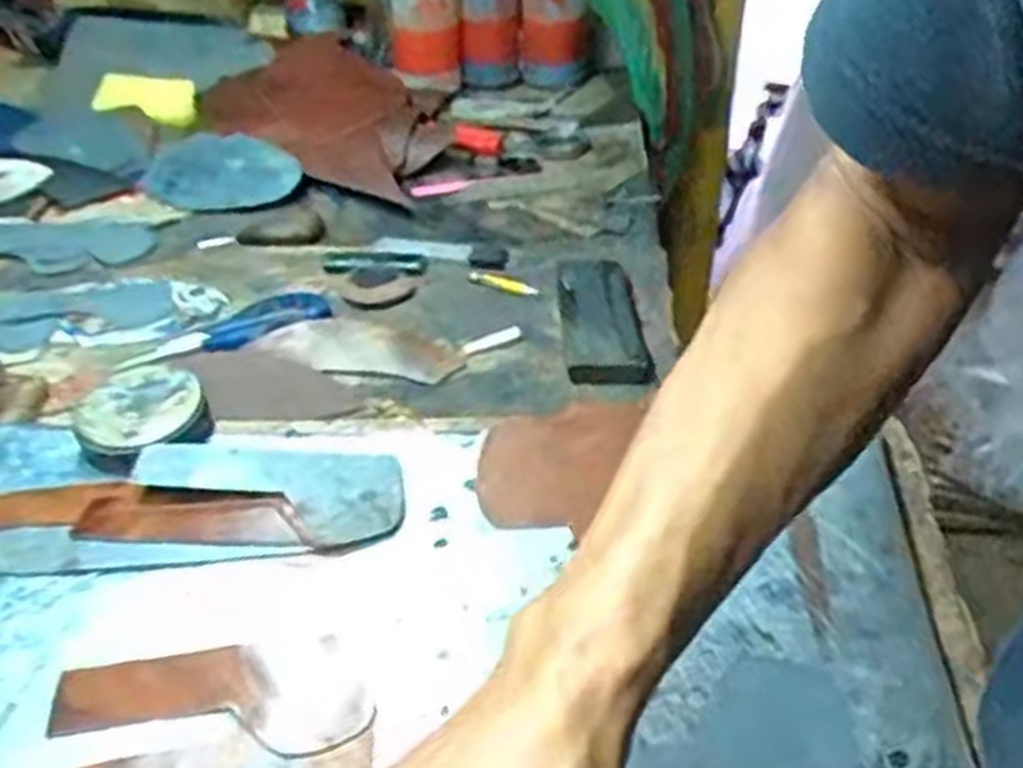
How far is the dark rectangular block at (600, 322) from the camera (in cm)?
72.6
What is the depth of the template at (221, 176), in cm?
98.6
